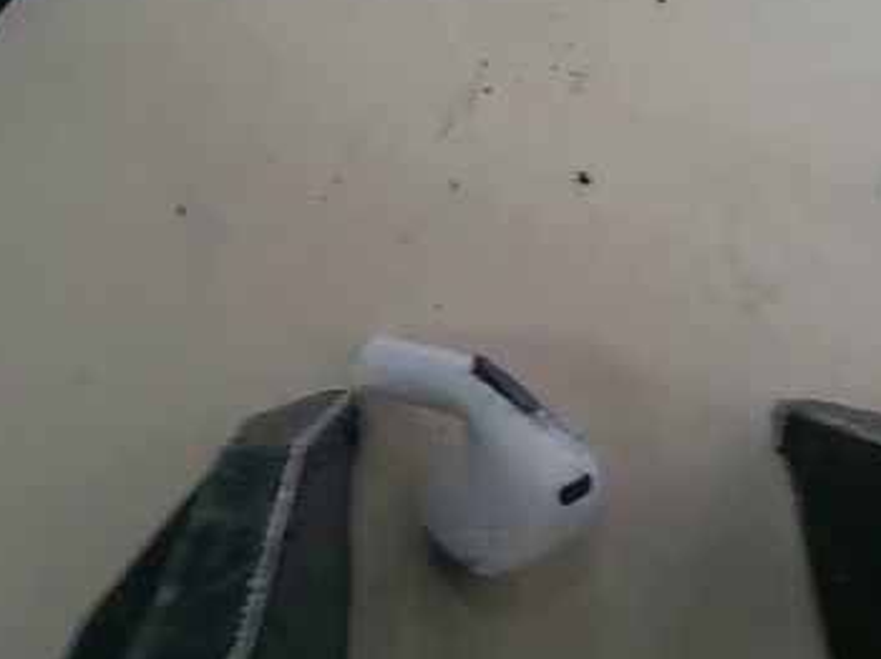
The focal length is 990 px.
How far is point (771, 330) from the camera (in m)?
0.116
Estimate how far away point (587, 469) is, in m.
0.094
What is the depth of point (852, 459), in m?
0.085
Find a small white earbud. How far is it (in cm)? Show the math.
Position in the image: (504, 456)
Opposite edges: (439, 348), (543, 560)
Apparent size = sqrt((543 - 439)^2 + (560 - 348)^2) = 236 px
Actual size: about 2.3 cm
Distance from the camera = focal length * actual size / apparent size = 990 * 2.3 / 236 = 9.6 cm
